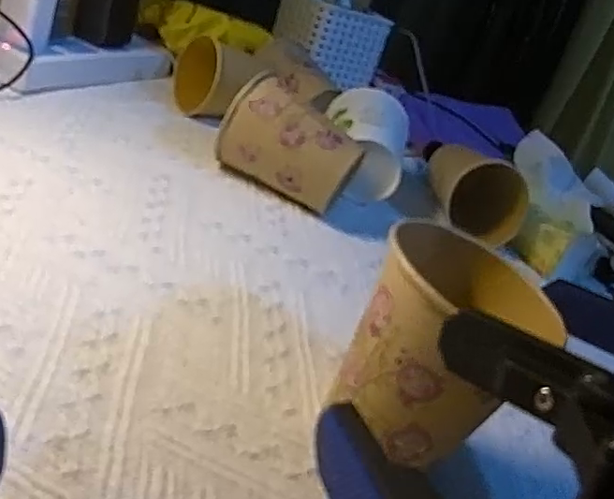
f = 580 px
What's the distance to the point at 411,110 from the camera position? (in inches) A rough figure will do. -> It's roughly 25 inches from the lens.
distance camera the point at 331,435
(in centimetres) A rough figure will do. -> Estimated at 11 centimetres.
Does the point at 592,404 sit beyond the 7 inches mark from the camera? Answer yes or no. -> No
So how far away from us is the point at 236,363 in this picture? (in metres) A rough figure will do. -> It's roughly 0.24 metres from the lens.
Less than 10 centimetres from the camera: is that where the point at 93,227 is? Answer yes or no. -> No
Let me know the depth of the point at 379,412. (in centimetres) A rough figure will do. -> Depth: 19 centimetres.
